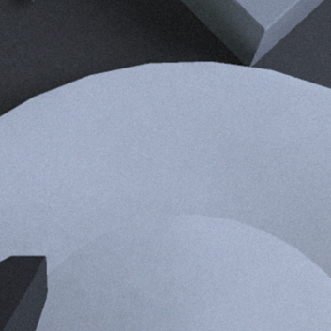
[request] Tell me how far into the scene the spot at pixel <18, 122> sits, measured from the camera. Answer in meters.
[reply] 0.166 m
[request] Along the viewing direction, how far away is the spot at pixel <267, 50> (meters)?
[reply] 0.181 m
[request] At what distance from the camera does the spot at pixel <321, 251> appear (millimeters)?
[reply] 173 mm
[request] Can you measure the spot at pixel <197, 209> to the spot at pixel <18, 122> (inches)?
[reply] 2.2 in
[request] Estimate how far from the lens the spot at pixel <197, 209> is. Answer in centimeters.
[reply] 17.6 cm
